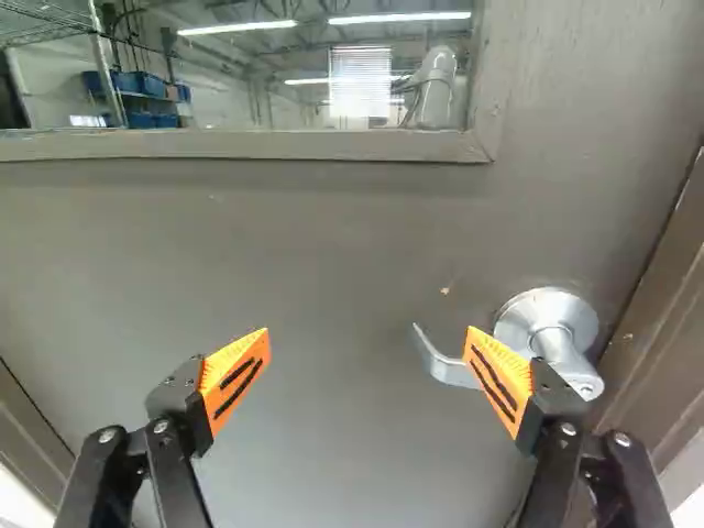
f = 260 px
1. Which has the lower depth value, pixel (154, 413) or the door lever at (560, 350)?
Options: pixel (154, 413) | the door lever at (560, 350)
pixel (154, 413)
2. Along the viewing direction, how far away is pixel (194, 299)?
Options: 20.2 centimeters | 29.9 centimeters | 44.5 centimeters
29.9 centimeters
3. What's the depth to pixel (362, 333)?
Options: 51.4 centimeters | 28.2 centimeters
28.2 centimeters
4. Distance of pixel (529, 91) from the lens?
Options: 17.8 centimeters | 9.1 centimeters | 4.7 centimeters | 34.9 centimeters
17.8 centimeters
5. which of pixel (601, 149) and pixel (344, 416) does the camera see from farther away
Options: pixel (344, 416) | pixel (601, 149)
pixel (344, 416)
6. Please compute the straight-line distance between pixel (601, 149) and the door lever at (560, 350).
Options: 15.9 centimeters | 26.0 centimeters
15.9 centimeters
7. Please estimate how far pixel (362, 333) lies from pixel (529, 91).
Options: 24.5 centimeters | 50.7 centimeters
24.5 centimeters
